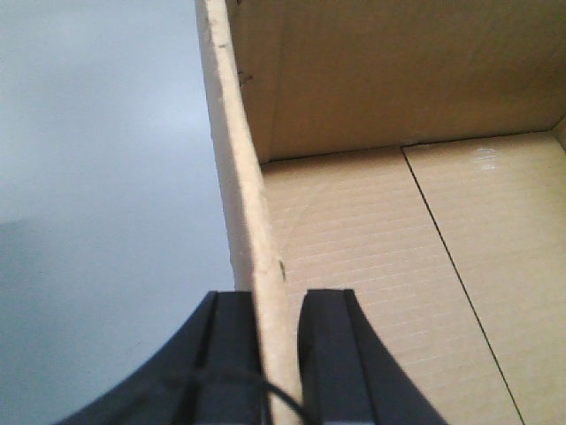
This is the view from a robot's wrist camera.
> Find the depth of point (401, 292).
30.5 cm
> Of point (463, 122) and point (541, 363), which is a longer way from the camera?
point (463, 122)
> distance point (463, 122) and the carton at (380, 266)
14.3 cm
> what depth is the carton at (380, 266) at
31.2 cm
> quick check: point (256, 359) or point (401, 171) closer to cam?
point (256, 359)
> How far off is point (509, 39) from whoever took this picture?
29.2 cm
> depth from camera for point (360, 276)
30.5 cm
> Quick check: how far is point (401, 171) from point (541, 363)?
16.3 cm
